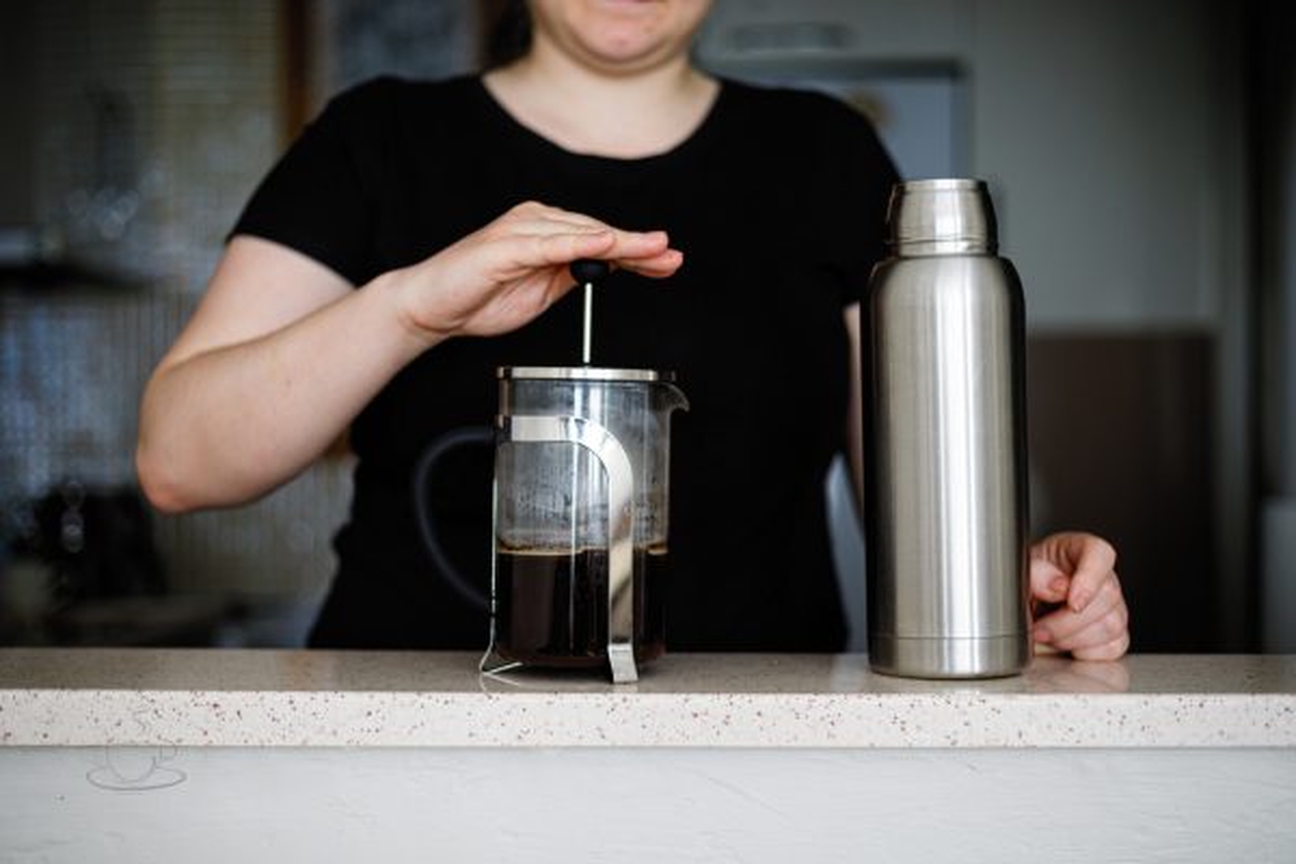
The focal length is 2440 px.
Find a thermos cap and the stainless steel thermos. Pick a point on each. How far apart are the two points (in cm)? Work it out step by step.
Thermos cap: at (940, 217), depth ≈ 136.7 cm
Stainless steel thermos: at (947, 443), depth ≈ 136.0 cm
Offset across the image ≈ 12.7 cm
Depth offset = 136.7 - 136.0 = 0.7 cm
Distance = √(offset across the image² + depth offset²) = √(12.7² + 0.7²) = 12.7 cm
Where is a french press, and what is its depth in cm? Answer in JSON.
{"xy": [575, 513], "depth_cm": 137.7}
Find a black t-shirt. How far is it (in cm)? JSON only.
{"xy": [694, 325], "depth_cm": 186.0}
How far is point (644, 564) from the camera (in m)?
1.399
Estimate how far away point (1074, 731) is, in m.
1.333
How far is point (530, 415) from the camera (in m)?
1.380
